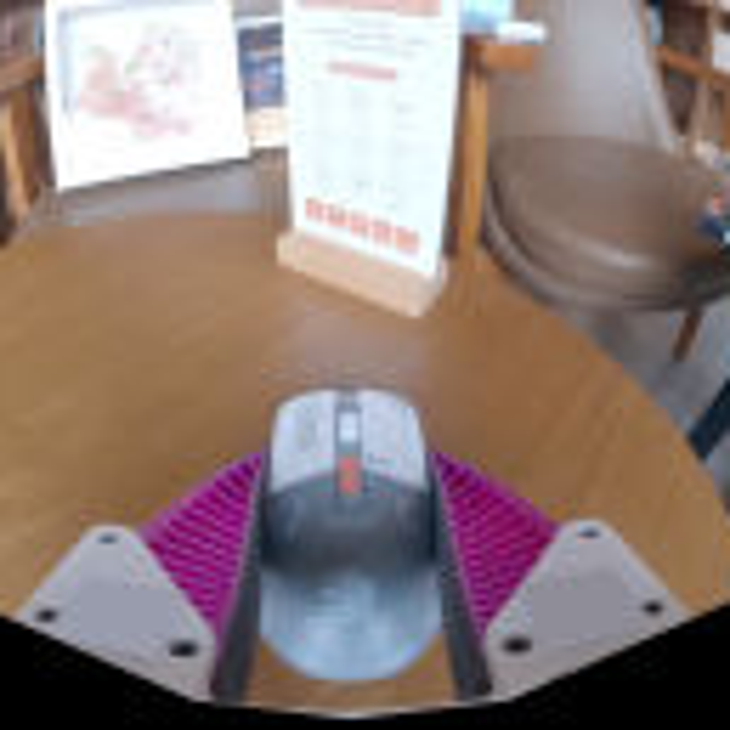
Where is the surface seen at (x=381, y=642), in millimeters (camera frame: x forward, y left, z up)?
(132, -6, -85)

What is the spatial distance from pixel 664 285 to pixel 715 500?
0.417 m

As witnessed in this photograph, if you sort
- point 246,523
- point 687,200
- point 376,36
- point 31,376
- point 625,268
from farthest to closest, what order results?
point 687,200 → point 625,268 → point 31,376 → point 376,36 → point 246,523

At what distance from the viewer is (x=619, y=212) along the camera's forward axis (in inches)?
23.00

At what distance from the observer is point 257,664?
152 mm

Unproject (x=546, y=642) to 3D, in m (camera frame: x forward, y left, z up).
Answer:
(0.071, -0.031, -0.050)

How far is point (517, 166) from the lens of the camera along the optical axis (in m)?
0.673

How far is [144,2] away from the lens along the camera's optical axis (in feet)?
1.681

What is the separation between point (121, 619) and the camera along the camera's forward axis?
2.92 inches

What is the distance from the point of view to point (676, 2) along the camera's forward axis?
170.1 cm

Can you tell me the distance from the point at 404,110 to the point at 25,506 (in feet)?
0.871

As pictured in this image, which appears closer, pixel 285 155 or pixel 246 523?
pixel 246 523

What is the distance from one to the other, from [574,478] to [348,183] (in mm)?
198

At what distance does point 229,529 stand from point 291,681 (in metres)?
0.081

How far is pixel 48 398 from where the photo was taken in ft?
0.740

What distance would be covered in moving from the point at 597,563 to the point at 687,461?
16.7cm

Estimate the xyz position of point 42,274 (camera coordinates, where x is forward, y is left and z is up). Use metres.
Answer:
(0.299, 0.233, 0.055)

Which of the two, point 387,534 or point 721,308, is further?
point 721,308

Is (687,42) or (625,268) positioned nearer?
(625,268)

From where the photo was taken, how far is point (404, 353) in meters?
0.265

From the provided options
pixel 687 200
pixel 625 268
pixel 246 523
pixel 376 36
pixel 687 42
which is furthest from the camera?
pixel 687 42

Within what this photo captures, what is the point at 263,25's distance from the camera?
63.7cm

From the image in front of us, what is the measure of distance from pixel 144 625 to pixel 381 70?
0.240 metres
